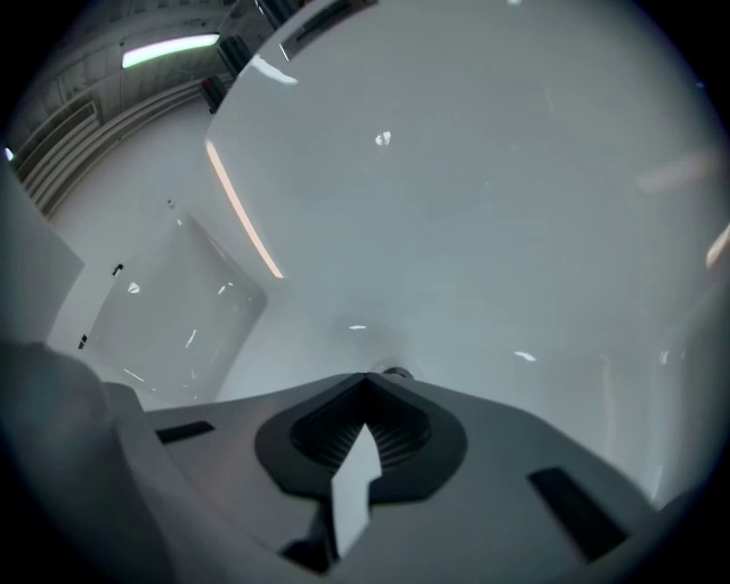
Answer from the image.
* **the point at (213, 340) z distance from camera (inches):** 17
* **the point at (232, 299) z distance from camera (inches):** 19
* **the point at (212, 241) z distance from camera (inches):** 17
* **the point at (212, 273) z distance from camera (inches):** 18
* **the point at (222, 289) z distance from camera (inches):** 18
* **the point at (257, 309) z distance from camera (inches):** 19
